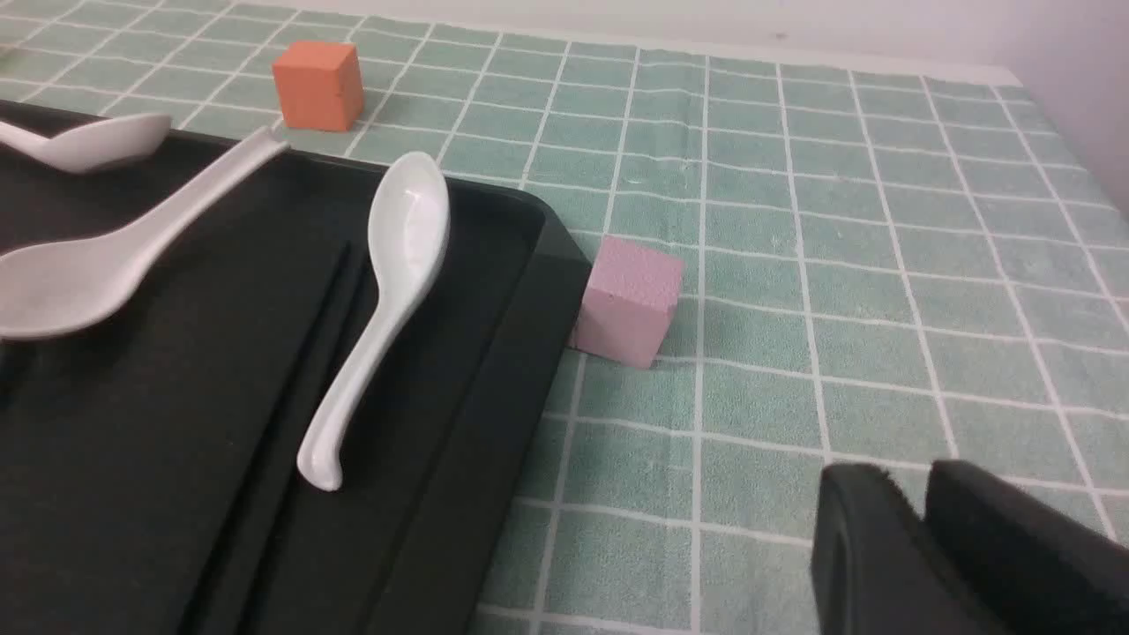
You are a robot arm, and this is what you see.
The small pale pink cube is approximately 33 millimetres in width.
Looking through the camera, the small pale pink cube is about 288 millimetres away.
